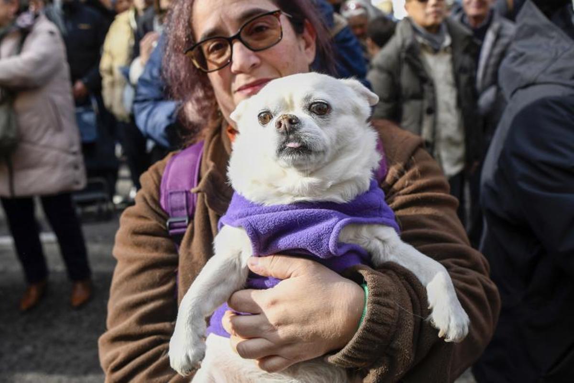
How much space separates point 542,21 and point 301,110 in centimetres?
130

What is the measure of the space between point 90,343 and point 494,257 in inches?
113

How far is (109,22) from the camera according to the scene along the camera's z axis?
7.48 m

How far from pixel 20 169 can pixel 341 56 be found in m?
2.44

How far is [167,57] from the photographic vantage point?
2070 millimetres

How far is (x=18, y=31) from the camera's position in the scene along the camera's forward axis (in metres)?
4.05

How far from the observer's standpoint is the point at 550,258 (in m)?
2.05

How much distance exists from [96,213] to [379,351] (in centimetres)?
566

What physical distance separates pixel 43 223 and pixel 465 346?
6061 millimetres

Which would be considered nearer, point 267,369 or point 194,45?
point 267,369

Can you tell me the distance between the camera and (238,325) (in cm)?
147

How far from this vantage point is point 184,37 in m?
1.88

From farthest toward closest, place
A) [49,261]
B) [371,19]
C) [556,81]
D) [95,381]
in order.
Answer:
[371,19] > [49,261] > [95,381] > [556,81]

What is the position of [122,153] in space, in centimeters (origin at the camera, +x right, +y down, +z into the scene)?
(-246, -56, 843)

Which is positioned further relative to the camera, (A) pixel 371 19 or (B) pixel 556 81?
(A) pixel 371 19

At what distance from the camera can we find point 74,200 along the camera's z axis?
612 centimetres

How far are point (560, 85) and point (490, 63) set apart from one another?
8.27 feet

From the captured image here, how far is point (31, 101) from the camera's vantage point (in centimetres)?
403

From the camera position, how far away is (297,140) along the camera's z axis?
144 centimetres

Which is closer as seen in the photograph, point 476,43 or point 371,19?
point 476,43

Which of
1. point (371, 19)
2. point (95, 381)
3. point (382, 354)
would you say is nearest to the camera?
point (382, 354)

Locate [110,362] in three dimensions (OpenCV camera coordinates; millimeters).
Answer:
(-501, 486, 1597)

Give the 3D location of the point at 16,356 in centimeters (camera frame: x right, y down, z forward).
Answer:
(-183, 112, 381)
